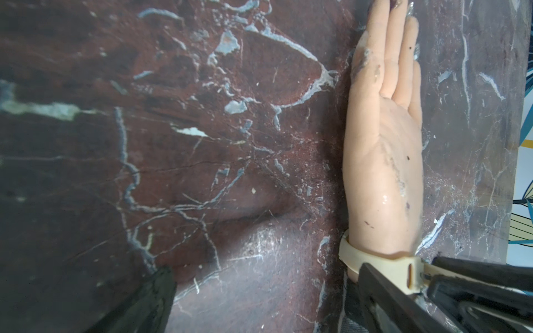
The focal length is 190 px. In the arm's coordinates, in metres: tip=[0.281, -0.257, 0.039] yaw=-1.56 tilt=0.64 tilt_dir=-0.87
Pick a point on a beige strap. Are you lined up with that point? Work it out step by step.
Beige strap: pixel (402, 271)
Spot straight below the gripper: (245, 249)
Error right in the image ≈ 0.083 m
Error up in the image ≈ -0.012 m
Image right, in the arm's axes = (cos(yaw), sin(yaw)) = (cos(-1.56), sin(-1.56)) = (0.011, -1.000)
Image up, in the arm's axes = (-sin(yaw), cos(yaw)) = (1.000, 0.011)
Move = error right * image right + error up * image up = 0.083 * (0.011, -1.000) + (-0.012) * (1.000, 0.011) = (-0.011, -0.083) m
Goal = tip + move = (0.281, -0.257) + (-0.011, -0.083) = (0.270, -0.340) m
Length of the move = sqrt((-0.011)^2 + (-0.083)^2) = 0.084 m
Lined up (within 0.02 m)? 0.084 >= 0.02, so no
